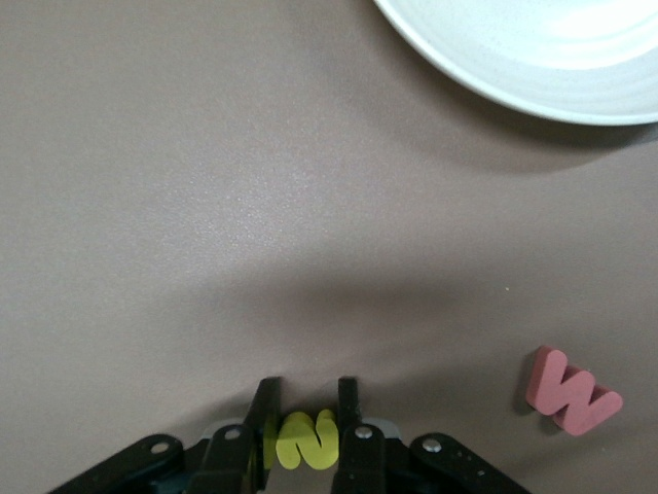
How far into the scene is the cream plate near 492,62, counting from the camera? In cm, please. No need to be exact. Reply in plain English. Its depth is about 15cm.
How far into the scene is the point at 196,307, counting from the camera? In cm, please. No need to be exact. Reply in plain English. Its depth is about 16cm.
How far into the scene is the point at 9,150, counting from the camera? In cm, please. No need to be exact. Reply in plain English. Its depth is about 15cm.
How far into the scene is the point at 531,68, counting from the camera? In cm, please. No need to be exact. Reply in plain English. Its depth is about 15cm.
How far into the scene is the point at 389,148, counting from the camera? In cm, please. No need to be exact. Reply in plain English. Its depth is about 16cm.
